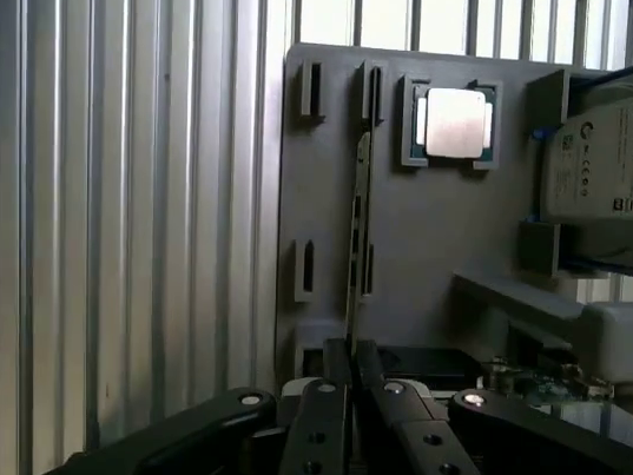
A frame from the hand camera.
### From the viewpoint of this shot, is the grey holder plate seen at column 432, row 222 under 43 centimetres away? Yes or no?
yes

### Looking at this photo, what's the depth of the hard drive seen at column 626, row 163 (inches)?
9.4 inches

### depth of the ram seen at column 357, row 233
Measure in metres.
0.294 metres

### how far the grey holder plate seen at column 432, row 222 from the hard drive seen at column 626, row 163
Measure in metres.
0.112 metres

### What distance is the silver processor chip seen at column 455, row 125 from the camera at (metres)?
0.288 metres

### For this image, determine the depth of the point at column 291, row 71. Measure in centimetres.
29.1 centimetres

